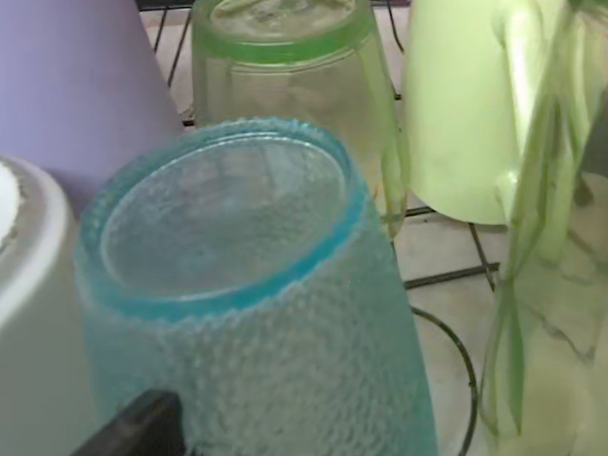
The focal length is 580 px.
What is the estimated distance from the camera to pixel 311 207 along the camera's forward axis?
4.61 inches

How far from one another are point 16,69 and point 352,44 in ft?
0.311

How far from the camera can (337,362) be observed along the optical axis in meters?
0.113

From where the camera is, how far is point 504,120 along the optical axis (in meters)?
0.204

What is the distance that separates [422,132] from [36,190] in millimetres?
134

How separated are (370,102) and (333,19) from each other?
0.101 ft

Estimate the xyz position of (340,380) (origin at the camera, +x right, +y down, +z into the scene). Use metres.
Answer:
(0.008, 0.025, 0.115)

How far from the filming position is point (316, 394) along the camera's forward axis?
0.113 meters

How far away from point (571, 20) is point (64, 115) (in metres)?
0.150

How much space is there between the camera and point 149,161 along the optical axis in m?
0.135

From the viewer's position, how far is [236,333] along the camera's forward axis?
0.103 m

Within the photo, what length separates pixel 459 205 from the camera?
238 millimetres

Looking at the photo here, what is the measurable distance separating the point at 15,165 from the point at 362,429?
0.111m

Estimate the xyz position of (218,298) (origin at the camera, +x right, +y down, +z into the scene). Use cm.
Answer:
(-1.2, 1.0, 10.4)

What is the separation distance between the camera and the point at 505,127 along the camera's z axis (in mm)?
205

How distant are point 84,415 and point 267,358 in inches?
3.21

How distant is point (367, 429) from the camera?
0.405 ft

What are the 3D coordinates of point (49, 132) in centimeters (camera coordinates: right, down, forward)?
(-7.1, -2.8, 19.1)
